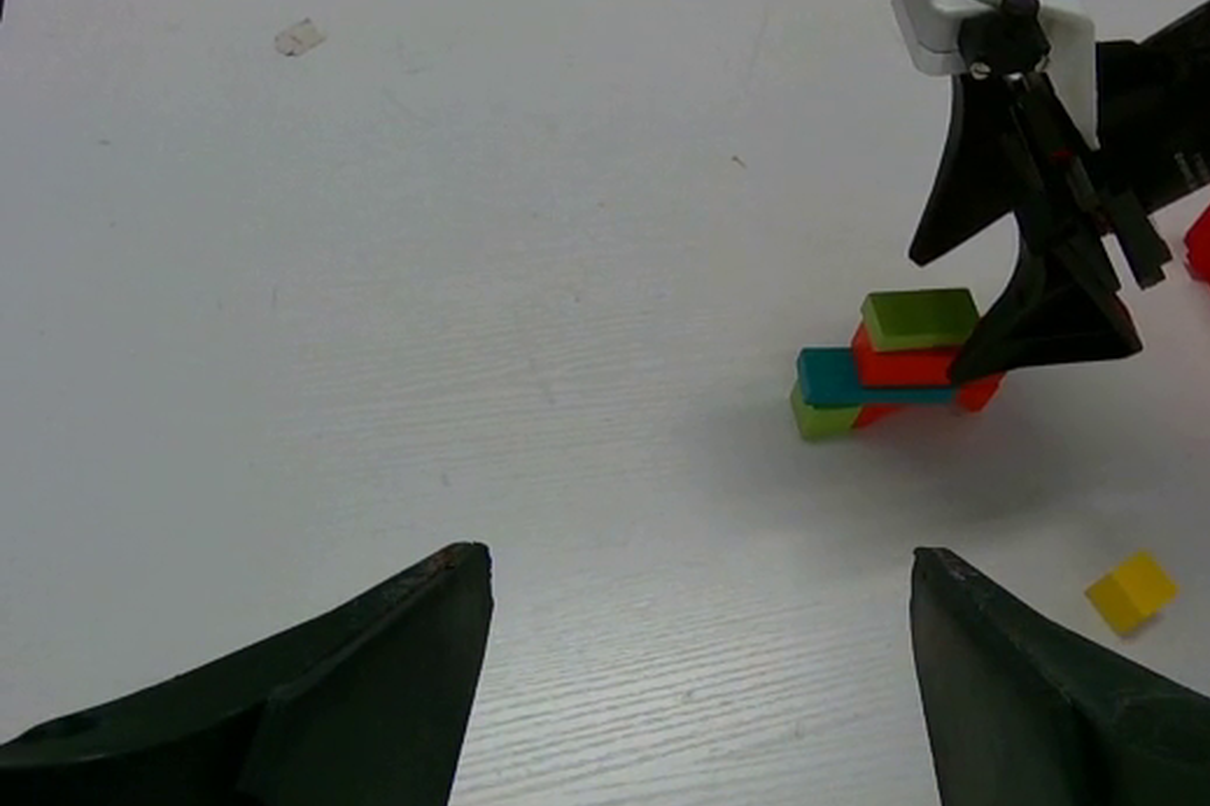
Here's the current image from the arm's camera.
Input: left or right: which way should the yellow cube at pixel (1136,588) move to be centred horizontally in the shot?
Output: left
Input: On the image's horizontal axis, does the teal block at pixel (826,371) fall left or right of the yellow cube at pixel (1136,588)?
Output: left
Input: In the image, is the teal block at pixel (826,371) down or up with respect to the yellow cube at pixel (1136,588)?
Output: up
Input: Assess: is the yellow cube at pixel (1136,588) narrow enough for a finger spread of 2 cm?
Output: no
